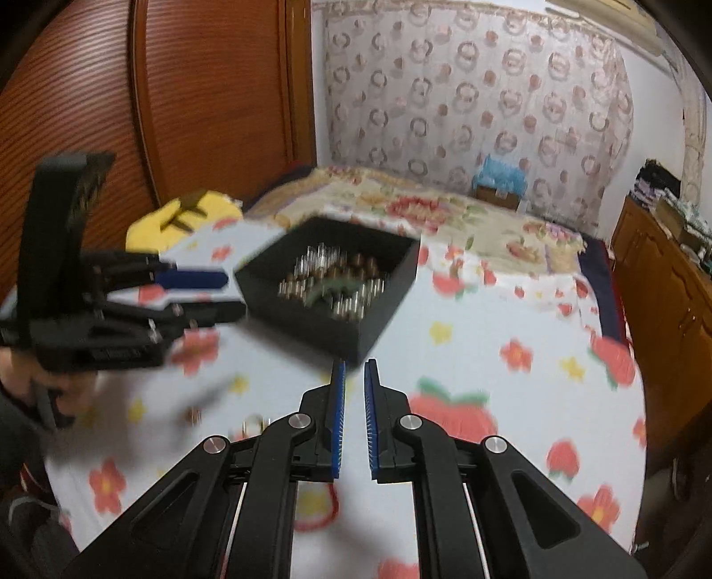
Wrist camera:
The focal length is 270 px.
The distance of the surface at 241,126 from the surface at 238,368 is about 108.9 centimetres.
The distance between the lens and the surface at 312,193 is 110.5 centimetres.
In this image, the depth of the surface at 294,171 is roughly 122.7 centimetres.
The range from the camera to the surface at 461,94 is 136.7 centimetres.
